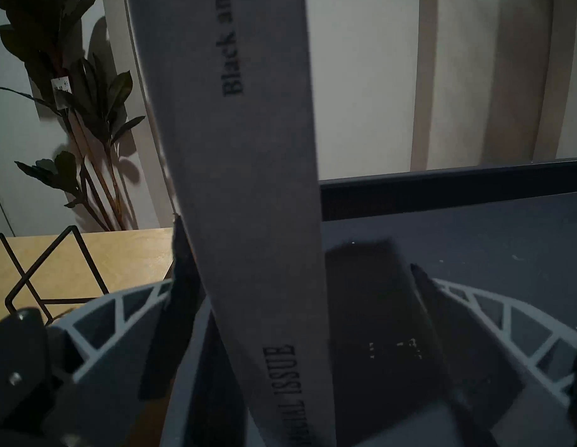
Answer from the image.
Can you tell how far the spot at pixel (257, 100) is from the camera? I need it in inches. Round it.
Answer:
3 in.
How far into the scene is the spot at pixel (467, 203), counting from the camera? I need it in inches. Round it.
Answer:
15 in.
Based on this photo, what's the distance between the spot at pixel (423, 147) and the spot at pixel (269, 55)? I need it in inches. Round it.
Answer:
66 in.
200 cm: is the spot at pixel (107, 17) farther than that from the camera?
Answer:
No.
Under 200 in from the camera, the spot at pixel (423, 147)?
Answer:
Yes.
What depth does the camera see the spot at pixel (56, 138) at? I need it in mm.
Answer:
1400 mm.
